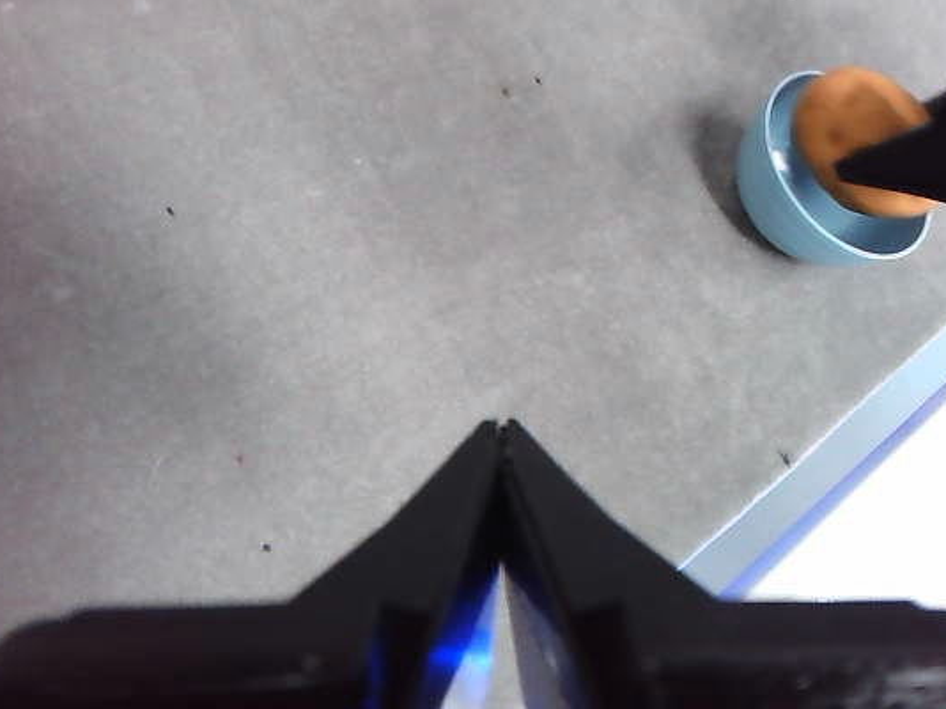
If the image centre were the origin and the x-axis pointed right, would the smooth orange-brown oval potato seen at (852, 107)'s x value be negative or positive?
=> positive
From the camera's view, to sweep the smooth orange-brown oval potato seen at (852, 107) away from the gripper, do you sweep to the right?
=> yes
